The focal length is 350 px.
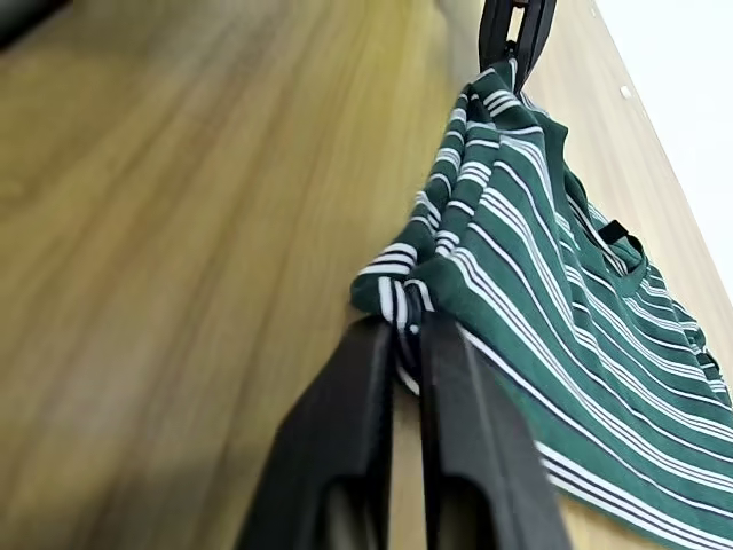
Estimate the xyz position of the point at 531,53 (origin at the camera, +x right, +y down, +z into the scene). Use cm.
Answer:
(9.2, -14.1, 20.3)

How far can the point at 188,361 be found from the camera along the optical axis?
88 millimetres

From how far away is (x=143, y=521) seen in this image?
0.07m

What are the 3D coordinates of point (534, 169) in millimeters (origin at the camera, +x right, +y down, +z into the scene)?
(74, -58, 162)

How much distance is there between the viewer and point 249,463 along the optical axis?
0.09 m

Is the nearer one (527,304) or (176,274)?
(176,274)

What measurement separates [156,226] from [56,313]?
0.102 feet

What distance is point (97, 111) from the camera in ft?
0.32

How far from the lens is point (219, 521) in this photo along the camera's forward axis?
3.16 inches

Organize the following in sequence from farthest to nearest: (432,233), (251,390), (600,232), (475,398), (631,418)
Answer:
(600,232) > (631,418) > (432,233) > (251,390) > (475,398)

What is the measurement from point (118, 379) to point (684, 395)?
0.964 ft

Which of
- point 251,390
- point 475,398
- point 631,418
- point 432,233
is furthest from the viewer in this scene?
point 631,418

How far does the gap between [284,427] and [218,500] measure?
0.121ft

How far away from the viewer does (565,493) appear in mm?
135

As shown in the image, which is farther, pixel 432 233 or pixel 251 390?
pixel 432 233

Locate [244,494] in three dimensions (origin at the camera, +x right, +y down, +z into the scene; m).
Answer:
(-0.032, 0.049, 0.085)

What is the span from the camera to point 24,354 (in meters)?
0.07

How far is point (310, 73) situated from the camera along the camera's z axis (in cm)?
14.8

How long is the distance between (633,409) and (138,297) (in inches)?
8.65

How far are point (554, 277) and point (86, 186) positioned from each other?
17.0 cm

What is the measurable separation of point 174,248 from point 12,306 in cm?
3.5

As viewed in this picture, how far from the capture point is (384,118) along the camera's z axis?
16.6cm
